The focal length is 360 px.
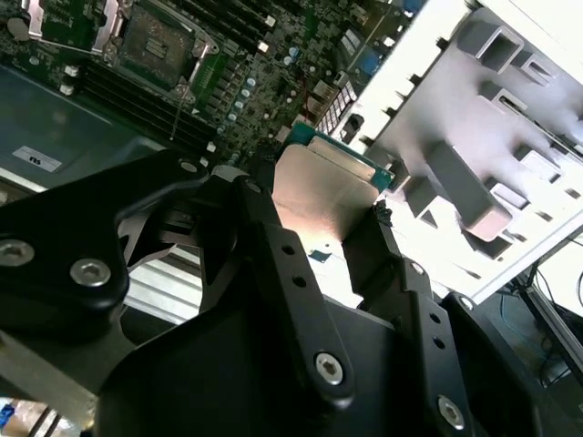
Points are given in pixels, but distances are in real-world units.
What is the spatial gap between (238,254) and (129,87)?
33.5cm

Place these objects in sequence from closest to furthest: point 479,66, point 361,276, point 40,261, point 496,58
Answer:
point 40,261 → point 361,276 → point 496,58 → point 479,66

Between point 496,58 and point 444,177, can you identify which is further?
point 444,177

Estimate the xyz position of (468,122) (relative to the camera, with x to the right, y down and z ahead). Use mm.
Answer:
(192, -102, 387)

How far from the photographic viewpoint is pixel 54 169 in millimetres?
284

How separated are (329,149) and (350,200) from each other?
0.024 m

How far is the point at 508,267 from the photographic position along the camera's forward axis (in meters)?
0.507

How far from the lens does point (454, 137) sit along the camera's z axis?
1.300 ft

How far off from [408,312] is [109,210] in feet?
0.249

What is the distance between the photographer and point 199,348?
0.063 meters

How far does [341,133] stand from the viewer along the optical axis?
0.748 ft

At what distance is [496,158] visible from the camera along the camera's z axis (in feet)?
1.336

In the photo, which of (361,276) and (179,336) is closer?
(179,336)

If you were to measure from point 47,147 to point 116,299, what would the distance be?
0.991 ft

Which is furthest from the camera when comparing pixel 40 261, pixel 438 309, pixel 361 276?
pixel 361 276

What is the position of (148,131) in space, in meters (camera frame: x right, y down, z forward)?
(-0.151, -0.091, 0.384)

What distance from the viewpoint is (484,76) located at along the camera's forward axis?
360mm

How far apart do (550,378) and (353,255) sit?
8.343 feet

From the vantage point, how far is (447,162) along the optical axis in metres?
0.377

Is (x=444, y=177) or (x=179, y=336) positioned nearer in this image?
(x=179, y=336)

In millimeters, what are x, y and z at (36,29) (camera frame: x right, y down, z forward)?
(-204, -151, 288)

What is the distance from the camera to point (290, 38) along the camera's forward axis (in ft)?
1.086

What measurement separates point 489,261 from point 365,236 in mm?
439
